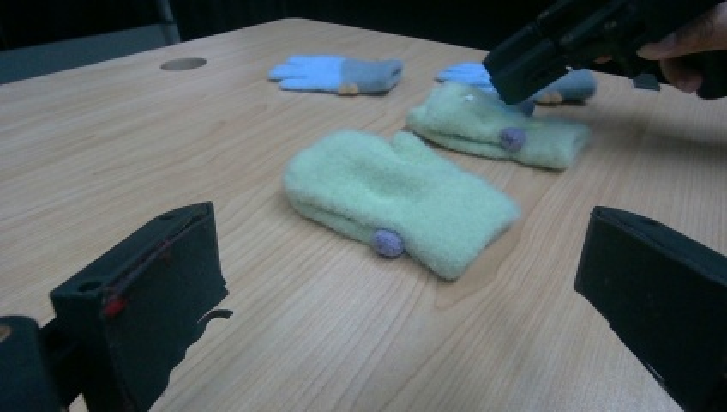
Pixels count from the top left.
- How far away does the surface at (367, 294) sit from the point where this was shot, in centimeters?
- 16.1 cm.
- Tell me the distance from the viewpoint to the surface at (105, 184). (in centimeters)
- 22.8 cm.
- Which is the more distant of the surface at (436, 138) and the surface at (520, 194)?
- The surface at (436, 138).
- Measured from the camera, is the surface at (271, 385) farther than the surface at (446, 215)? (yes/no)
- No.
